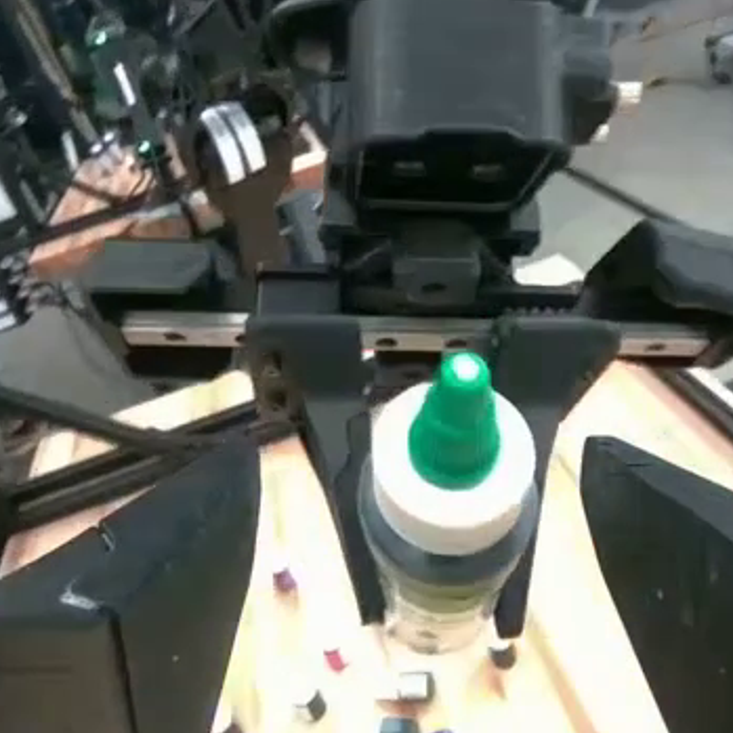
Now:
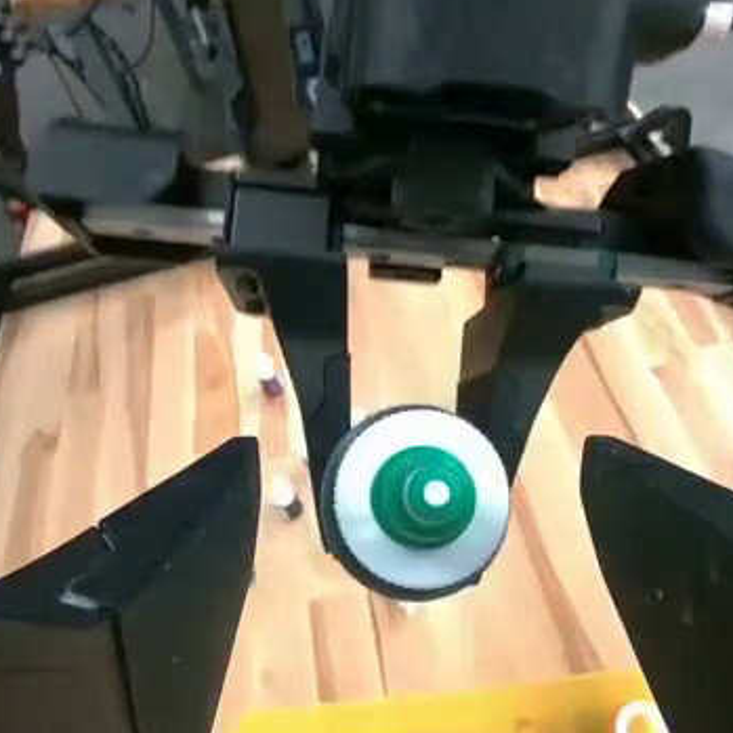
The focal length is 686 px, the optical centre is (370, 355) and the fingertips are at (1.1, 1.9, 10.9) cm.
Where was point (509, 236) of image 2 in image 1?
[499, 313]
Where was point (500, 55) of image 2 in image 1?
[469, 105]
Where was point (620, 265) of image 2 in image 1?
[600, 320]
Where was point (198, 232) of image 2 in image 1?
[225, 332]
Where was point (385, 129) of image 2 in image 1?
[380, 221]
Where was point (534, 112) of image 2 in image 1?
[501, 160]
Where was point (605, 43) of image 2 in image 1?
[548, 87]
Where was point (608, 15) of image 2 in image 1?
[545, 65]
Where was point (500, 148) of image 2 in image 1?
[479, 226]
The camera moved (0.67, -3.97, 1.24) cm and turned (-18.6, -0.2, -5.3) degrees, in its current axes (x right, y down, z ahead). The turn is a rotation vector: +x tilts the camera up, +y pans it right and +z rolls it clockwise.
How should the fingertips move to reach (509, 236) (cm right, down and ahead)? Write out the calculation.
Same point in image 1: (499, 313)
Lens distortion: small
With the camera's turn undone = (499, 313) rotated by (18.6, 0.2, 5.3) degrees = (526, 90)
Shift in y = 90 - 236 = -146 px
Pixels from centre = 90 - 355 = -265 px
Depth = (focal length * move down - pixels from centre * move ahead) / shift = (686 * (-3.97) - (-265) * 1.24) / (-146) = (-2723.42 - (-328.6)) / (-146) = -2394.82 / (-146) = 16.4 cm
Right of the camera = (x - centre x) * depth / focal length = (509 - 370) * 16.4 / 686 = 3.3 cm
Down from the camera = (y - centre y) * depth / focal length = (236 - 355) * 16.4 / 686 = -2.8 cm
Offset = (right, down, depth) - fingertips = (3.3, -2.8, 16.4) - (1.1, 1.9, 10.9) = (2.2, -4.7, 5.5) cm
Between the fingers? no
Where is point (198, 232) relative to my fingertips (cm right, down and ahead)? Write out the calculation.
Same point in image 1: (225, 332)
Lens distortion: small
With the camera's turn undone = (225, 332) rotated by (18.6, 0.2, 5.3) degrees = (231, 84)
Shift in y = 84 - 232 = -148 px
Pixels from centre = 84 - 355 = -271 px
Depth = (focal length * move down - pixels from centre * move ahead) / shift = (686 * (-3.97) - (-271) * 1.24) / (-148) = (-2723.42 - (-336.04)) / (-148) = -2387.38 / (-148) = 16.1 cm
Right of the camera = (x - centre x) * depth / focal length = (198 - 370) * 16.1 / 686 = -4.0 cm
Down from the camera = (y - centre y) * depth / focal length = (232 - 355) * 16.1 / 686 = -2.9 cm
Offset = (right, down, depth) - fingertips = (-4.0, -2.9, 16.1) - (1.1, 1.9, 10.9) = (-5.1, -4.8, 5.2) cm
Between the fingers? no
